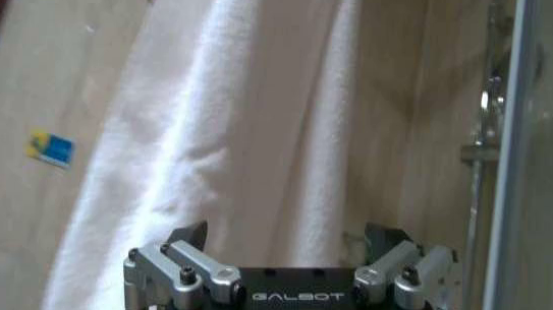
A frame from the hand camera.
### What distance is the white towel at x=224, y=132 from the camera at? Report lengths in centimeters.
25.1 centimeters

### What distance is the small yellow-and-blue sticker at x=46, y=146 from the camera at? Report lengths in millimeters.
894 millimeters

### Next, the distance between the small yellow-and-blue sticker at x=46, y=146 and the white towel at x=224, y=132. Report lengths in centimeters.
86.5 centimeters

